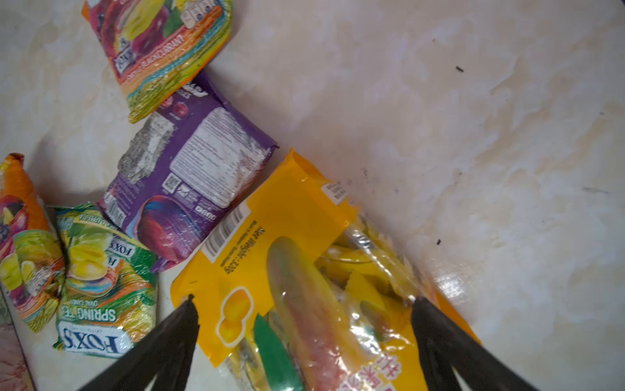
[request] If the purple packet at (198, 153) slid a bit rightward in the camera's view, would the room between it and the gripper become larger or smaller?
[reply] smaller
[request] If this image were shown on a transparent display and viewed from its front, is the yellow packet at (296, 257) to the left or right of the purple packet at (198, 153)?
[reply] right
[request] Viewed upside down, would the yellow packet at (296, 257) look lower in the photo than the purple packet at (198, 153)?
[reply] no
